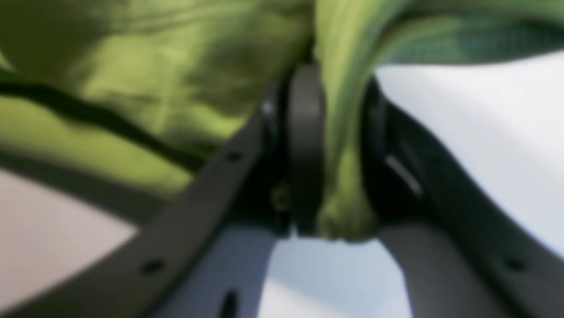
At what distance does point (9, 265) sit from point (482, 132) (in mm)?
208

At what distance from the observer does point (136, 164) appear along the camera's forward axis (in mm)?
167

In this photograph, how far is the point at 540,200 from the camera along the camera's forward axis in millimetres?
164

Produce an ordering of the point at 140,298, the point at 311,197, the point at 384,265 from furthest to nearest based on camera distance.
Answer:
the point at 384,265 > the point at 311,197 > the point at 140,298

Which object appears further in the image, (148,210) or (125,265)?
(148,210)

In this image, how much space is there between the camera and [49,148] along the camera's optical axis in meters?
0.173

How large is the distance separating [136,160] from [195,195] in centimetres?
9.9

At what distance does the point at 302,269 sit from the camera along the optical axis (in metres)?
0.172

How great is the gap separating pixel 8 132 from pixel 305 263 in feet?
0.423

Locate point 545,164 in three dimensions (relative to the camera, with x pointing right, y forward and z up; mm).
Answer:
(115, 164, -3)

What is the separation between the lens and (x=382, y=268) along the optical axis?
0.168 metres

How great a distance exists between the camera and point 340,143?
9.3 centimetres

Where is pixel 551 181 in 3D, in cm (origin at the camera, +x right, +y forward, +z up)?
(11.7, 16.4, -1.0)

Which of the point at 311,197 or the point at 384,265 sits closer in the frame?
the point at 311,197

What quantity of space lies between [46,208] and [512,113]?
0.205 metres

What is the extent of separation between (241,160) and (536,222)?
0.473 feet

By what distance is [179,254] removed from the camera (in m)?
0.062

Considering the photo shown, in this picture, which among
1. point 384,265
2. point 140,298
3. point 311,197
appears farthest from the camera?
point 384,265

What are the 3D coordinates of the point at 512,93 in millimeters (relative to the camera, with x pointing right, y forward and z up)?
(103, 167, 29)

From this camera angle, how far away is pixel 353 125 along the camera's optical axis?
0.093 meters

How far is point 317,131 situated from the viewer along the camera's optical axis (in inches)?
3.69

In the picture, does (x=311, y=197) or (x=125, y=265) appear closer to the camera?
(x=125, y=265)
